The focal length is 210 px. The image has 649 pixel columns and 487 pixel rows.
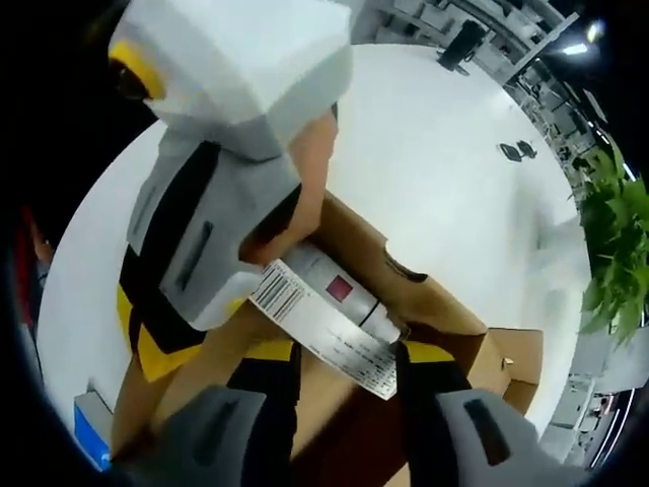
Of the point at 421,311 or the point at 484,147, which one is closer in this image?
the point at 421,311

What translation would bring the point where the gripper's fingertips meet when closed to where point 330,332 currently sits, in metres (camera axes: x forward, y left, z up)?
(-0.018, 0.017, 0.010)

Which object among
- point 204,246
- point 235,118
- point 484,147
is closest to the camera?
point 235,118

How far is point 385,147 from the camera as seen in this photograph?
0.247 meters

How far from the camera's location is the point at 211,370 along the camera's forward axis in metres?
0.136

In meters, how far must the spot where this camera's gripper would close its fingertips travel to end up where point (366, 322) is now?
0.030

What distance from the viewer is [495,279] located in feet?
0.815

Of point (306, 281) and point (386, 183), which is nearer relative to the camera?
point (306, 281)

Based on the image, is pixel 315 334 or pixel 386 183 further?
pixel 386 183

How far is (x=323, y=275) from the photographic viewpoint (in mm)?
155

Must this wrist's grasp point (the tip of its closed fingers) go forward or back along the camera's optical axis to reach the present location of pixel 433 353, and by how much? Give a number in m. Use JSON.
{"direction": "back", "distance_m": 0.040}

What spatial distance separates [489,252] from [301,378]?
288 mm

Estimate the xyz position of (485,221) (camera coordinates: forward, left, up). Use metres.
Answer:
(0.269, -0.218, 0.040)

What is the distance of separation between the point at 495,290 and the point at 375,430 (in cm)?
24.5

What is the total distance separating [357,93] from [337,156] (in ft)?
0.479

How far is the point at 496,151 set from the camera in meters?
0.350

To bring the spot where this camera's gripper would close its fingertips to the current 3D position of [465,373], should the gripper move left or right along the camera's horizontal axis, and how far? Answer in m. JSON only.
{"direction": "right", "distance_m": 0.066}

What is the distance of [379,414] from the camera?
0.128 meters

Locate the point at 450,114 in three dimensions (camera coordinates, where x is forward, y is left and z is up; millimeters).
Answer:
(331, -224, 274)

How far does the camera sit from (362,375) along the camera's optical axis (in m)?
0.109

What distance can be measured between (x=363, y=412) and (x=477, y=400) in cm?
13.5

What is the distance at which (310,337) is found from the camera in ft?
0.351

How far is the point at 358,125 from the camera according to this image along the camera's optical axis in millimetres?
247

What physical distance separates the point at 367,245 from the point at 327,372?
0.398 feet

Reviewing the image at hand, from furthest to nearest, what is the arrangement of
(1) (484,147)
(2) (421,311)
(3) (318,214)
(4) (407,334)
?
(1) (484,147)
(4) (407,334)
(2) (421,311)
(3) (318,214)

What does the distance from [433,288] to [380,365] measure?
5.5 cm

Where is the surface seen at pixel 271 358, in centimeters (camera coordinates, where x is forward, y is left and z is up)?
(8.6, 3.2, -5.1)
